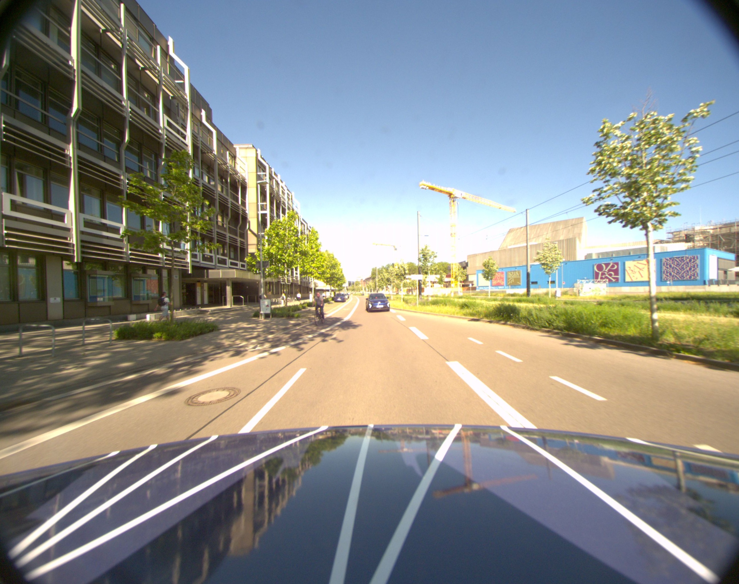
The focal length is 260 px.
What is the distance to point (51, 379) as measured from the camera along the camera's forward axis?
5642 mm

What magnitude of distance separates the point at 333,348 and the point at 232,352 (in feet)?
10.6

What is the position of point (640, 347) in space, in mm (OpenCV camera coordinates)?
(6414, 1253, 6181)

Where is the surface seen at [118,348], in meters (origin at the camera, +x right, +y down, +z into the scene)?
(-8.40, 1.77, 8.64)

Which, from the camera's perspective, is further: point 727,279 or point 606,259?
point 606,259

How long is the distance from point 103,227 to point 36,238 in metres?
3.75

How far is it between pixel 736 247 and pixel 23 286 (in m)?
133

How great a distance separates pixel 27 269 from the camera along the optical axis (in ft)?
37.3

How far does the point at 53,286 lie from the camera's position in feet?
39.6

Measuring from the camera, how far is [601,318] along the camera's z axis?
8.37 m

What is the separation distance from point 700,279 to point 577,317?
65045 mm

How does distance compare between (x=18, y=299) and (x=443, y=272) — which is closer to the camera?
(x=18, y=299)

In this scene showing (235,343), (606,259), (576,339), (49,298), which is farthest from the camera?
(606,259)

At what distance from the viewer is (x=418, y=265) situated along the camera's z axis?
24725mm

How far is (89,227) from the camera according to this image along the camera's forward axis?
13.6 meters

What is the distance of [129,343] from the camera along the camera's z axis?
31.1ft

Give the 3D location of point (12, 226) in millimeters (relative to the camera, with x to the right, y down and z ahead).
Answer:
(-13787, -2618, 9991)

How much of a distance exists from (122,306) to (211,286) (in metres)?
15.4

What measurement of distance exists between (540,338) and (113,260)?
805 inches

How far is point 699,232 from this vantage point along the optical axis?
254 ft

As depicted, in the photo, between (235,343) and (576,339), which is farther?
(235,343)

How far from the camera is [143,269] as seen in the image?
17.1 meters

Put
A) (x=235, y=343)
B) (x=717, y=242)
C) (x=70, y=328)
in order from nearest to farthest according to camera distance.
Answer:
(x=235, y=343)
(x=70, y=328)
(x=717, y=242)
